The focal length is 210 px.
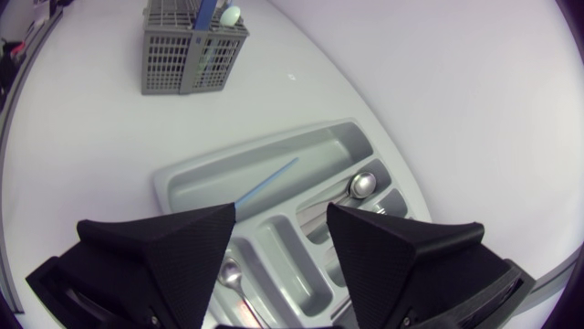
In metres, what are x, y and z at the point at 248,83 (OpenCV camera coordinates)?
(-0.068, -0.137, 0.383)

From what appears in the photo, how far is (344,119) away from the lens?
1.206ft

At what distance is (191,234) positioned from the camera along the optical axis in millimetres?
65

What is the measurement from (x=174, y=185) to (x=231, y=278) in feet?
0.390

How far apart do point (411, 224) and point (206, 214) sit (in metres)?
0.081

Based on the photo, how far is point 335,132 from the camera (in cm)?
37.7

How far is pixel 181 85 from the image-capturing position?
0.268 metres

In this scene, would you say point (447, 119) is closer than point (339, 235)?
No

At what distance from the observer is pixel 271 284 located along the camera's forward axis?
0.593ft

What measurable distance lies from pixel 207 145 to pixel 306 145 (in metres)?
0.159

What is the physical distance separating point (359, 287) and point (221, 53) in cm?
29.9

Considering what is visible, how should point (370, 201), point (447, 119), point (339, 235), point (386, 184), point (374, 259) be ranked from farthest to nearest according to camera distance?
point (447, 119), point (386, 184), point (370, 201), point (339, 235), point (374, 259)

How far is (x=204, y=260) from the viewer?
0.075 m

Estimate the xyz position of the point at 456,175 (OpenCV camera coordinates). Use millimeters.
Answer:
(499, 63, 443)

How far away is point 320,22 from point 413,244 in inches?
32.24

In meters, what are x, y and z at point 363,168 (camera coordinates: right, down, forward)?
(0.147, 0.027, 0.362)

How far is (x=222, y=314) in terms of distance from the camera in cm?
14.3

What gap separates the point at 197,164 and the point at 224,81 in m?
0.171

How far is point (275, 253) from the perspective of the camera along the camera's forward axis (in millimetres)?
223

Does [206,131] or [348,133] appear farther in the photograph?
[348,133]

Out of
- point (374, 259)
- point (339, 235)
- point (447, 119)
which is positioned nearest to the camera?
point (374, 259)

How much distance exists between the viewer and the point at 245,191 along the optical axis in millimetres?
259

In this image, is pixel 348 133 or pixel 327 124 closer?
pixel 327 124
